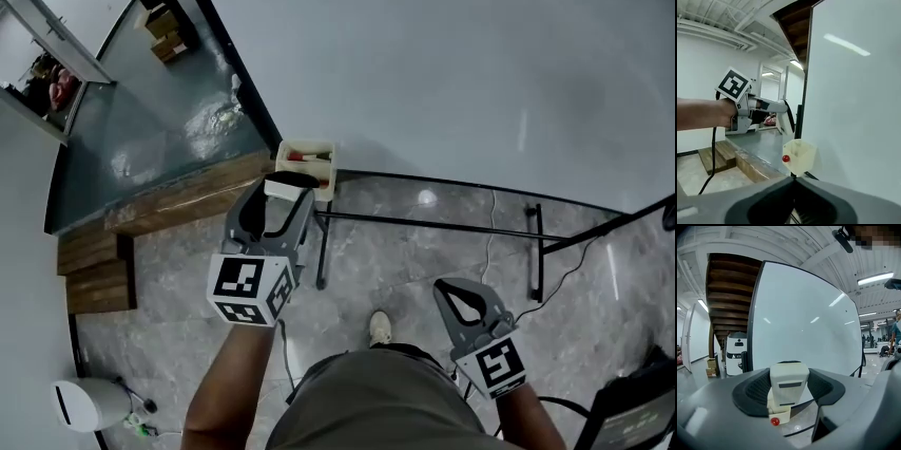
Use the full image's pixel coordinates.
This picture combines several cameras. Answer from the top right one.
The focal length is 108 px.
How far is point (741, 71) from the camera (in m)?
2.484
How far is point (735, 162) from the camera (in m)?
1.745
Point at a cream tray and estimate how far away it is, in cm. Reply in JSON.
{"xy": [801, 155], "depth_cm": 39.7}
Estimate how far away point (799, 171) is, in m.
0.412
